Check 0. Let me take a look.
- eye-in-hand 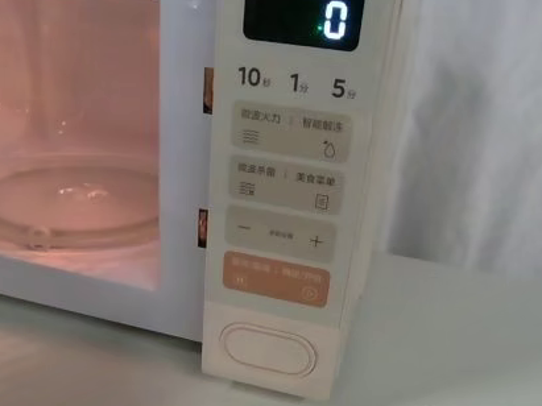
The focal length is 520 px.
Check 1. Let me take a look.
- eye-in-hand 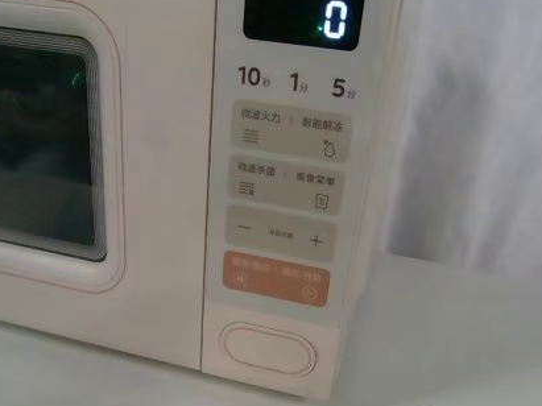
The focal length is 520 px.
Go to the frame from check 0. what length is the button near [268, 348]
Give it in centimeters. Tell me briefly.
It comes to about 5.8 centimeters.
